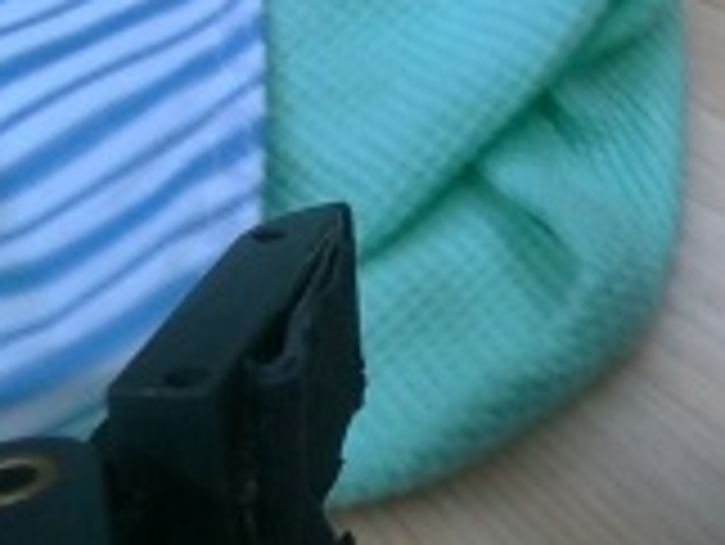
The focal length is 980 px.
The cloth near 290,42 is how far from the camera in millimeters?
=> 153
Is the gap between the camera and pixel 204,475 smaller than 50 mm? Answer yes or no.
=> No.
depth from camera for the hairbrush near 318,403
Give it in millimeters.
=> Not in view.
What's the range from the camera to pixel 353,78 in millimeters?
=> 150
